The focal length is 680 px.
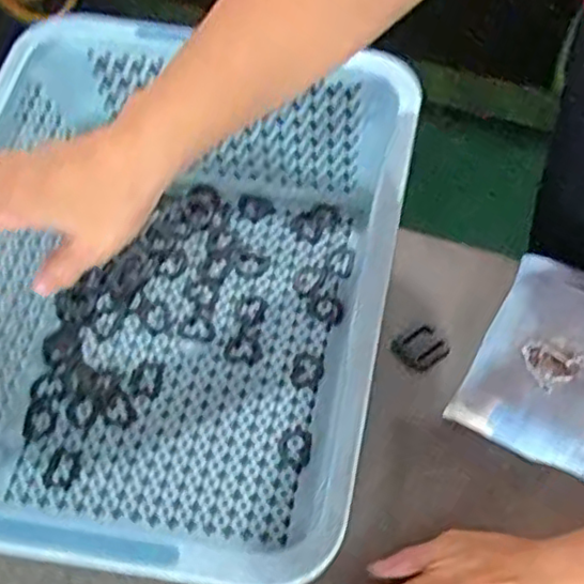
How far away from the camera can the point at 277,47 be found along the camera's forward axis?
1.336 ft

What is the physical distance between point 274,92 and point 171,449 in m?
0.250

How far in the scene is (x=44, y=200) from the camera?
40.2 cm

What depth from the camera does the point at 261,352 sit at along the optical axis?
538 millimetres

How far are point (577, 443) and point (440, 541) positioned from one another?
0.396ft

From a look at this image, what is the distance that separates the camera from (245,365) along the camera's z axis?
1.748ft

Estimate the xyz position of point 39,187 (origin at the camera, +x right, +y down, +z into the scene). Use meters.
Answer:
(-0.133, -0.049, 0.404)

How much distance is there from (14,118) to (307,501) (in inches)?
13.57

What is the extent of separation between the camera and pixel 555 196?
0.653 meters

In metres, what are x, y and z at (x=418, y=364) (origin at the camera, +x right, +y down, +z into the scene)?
(0.099, 0.058, 0.520)

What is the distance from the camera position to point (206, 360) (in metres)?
0.538

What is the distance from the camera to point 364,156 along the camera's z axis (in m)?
0.583

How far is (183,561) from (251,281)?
0.933 feet

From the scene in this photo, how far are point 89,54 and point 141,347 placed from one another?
22.1cm

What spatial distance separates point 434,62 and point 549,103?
0.109 m

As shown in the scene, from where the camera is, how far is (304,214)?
61.3 centimetres

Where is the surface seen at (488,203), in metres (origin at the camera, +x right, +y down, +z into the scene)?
(0.189, -0.078, 0.667)

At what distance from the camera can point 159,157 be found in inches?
16.04
